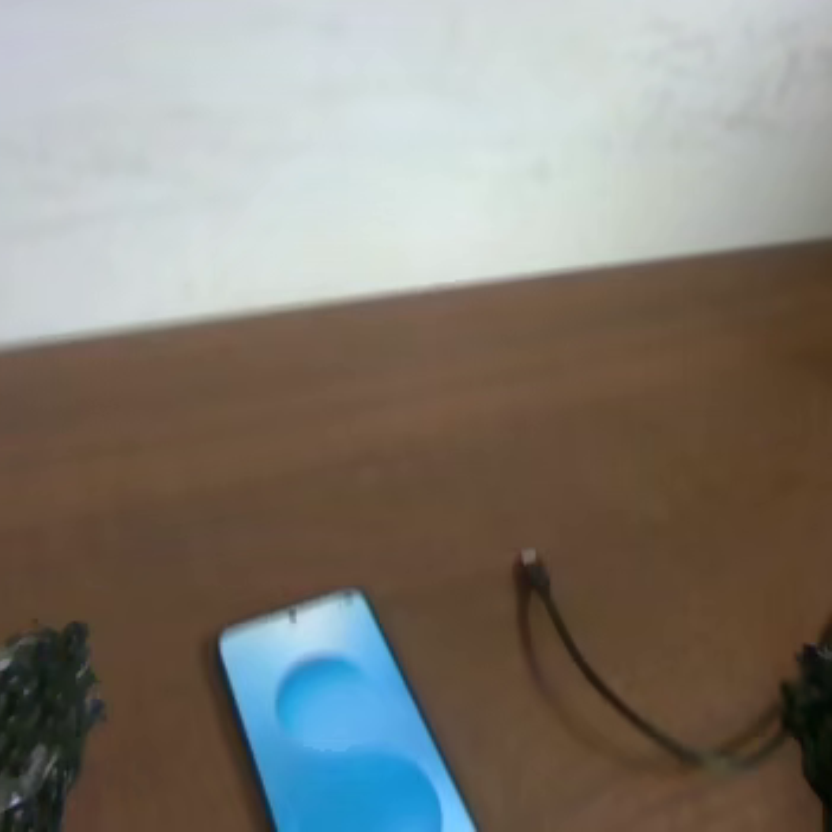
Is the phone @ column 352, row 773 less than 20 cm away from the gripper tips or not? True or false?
False.
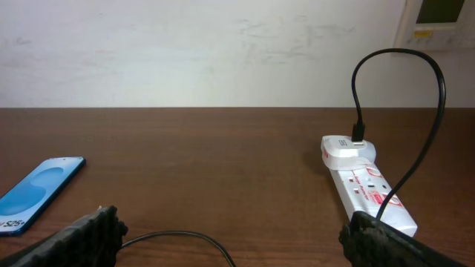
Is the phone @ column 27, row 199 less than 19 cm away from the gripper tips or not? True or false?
False.
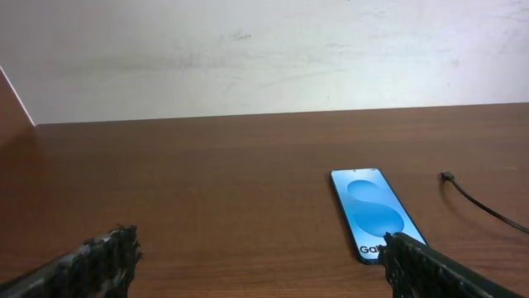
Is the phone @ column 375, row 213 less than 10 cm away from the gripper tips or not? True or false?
False.
